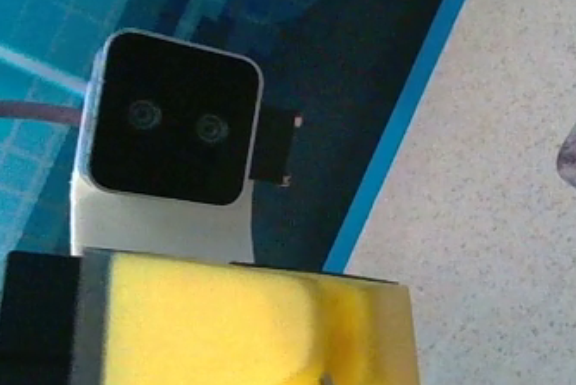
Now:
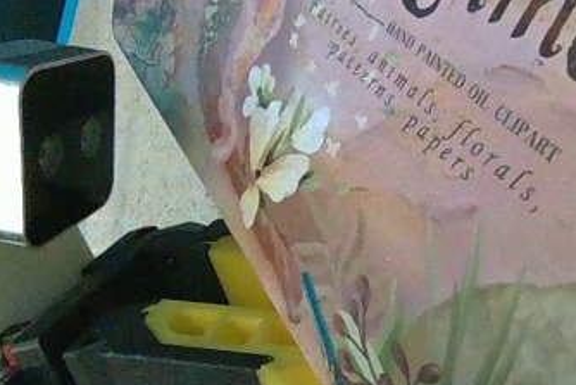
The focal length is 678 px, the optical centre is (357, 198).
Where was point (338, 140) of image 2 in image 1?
out of view
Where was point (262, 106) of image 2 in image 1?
out of view
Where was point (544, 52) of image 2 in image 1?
out of view
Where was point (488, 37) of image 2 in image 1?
out of view
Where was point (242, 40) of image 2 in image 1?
out of view
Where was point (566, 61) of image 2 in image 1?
out of view
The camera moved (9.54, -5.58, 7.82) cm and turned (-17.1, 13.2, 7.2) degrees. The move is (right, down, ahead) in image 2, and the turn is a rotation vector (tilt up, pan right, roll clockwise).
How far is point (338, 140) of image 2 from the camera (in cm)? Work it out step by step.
In image 1: out of view, so can't triangulate
Estimated depth ~ 12.7 cm
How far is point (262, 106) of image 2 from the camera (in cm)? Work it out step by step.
In image 1: out of view, so can't triangulate
Estimated depth ~ 15.0 cm
